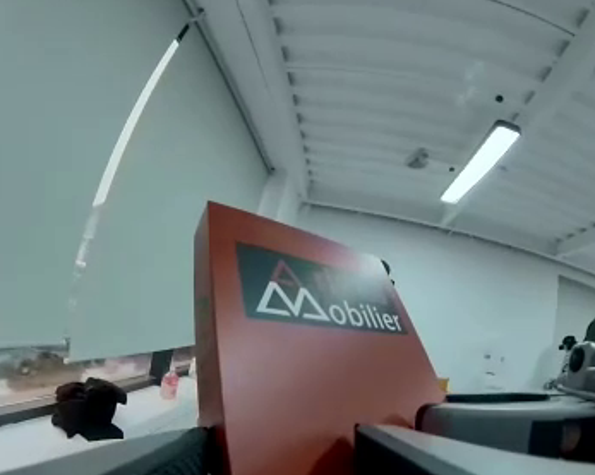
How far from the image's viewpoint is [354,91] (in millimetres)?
2133

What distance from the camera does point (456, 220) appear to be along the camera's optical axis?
3.570 metres

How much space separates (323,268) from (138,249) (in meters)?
1.314

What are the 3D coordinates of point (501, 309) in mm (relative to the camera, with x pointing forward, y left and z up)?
(3143, -2995, -887)

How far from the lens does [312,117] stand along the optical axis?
2.537 m

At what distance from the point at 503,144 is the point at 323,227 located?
261.1cm

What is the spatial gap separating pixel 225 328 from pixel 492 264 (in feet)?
14.665

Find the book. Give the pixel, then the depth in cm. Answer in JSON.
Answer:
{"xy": [309, 438], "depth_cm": 7.8}

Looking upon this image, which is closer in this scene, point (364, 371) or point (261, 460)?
point (261, 460)

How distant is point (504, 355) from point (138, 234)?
4.419 m

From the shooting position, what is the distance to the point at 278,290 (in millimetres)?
115

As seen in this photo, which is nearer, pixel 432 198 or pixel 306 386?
pixel 306 386

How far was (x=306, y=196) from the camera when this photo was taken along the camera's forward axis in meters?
3.824

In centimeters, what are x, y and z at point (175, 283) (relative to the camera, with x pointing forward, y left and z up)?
(151.2, 76.7, -26.9)

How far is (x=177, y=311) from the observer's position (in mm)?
1548

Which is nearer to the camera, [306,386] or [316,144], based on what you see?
[306,386]

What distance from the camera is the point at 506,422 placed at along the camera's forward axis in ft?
0.252

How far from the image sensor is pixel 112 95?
909mm
